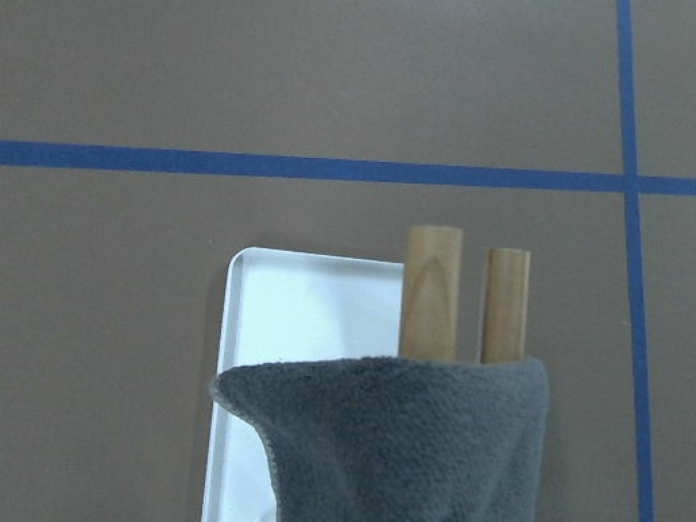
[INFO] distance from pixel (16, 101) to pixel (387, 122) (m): 0.159
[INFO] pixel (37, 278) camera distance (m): 0.252
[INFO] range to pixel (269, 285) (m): 0.279
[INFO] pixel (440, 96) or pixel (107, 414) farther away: pixel (440, 96)
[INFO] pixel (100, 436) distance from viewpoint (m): 0.256
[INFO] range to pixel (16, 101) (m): 0.252
